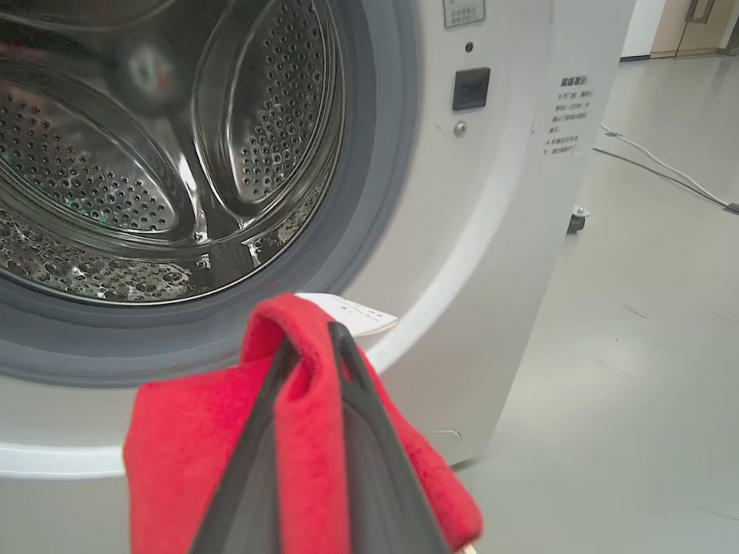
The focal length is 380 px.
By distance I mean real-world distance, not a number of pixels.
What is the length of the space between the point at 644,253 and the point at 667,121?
4.196 ft

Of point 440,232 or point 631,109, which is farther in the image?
point 631,109

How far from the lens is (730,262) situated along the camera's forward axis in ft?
2.999

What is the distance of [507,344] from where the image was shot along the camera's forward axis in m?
0.360

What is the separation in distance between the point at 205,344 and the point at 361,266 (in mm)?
124

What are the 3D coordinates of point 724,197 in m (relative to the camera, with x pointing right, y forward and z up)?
(1.037, 1.191, 0.233)

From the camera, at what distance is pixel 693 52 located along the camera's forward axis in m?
3.185

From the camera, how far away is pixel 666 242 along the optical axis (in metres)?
0.984

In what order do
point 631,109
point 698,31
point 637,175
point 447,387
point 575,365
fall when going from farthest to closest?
point 698,31 → point 631,109 → point 637,175 → point 575,365 → point 447,387

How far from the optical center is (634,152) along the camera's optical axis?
4.893 ft

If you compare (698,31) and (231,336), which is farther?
(698,31)

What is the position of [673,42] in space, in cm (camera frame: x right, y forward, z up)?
(232.8, 311.8, 180.4)

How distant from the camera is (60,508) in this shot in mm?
253

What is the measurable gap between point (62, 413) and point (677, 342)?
35.32 inches

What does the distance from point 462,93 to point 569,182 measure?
10.3 centimetres

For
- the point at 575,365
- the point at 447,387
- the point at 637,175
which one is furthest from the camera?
the point at 637,175

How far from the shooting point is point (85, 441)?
242mm

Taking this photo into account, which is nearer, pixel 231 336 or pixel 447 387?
pixel 231 336

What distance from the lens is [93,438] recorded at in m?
0.245

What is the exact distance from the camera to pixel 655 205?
1.146 m

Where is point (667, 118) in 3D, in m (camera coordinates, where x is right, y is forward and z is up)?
(1.348, 1.855, 0.719)

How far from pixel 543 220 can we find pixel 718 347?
66.3 centimetres

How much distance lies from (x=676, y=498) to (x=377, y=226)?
0.555 meters
